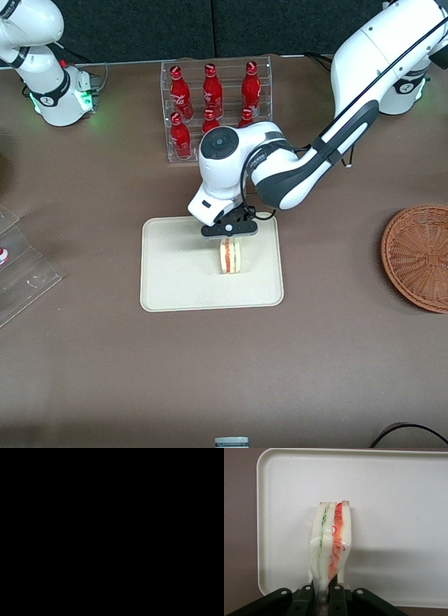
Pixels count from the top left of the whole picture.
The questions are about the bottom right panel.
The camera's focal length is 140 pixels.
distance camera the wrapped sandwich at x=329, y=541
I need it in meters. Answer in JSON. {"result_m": 0.137}
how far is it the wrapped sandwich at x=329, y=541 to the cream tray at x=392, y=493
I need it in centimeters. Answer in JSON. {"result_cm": 16.6}
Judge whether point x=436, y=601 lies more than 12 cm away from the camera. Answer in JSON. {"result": true}
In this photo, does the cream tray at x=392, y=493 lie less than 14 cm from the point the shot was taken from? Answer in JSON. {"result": false}
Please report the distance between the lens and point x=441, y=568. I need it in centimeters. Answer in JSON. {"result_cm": 24.7}
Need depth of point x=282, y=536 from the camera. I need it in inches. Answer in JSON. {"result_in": 9.7}
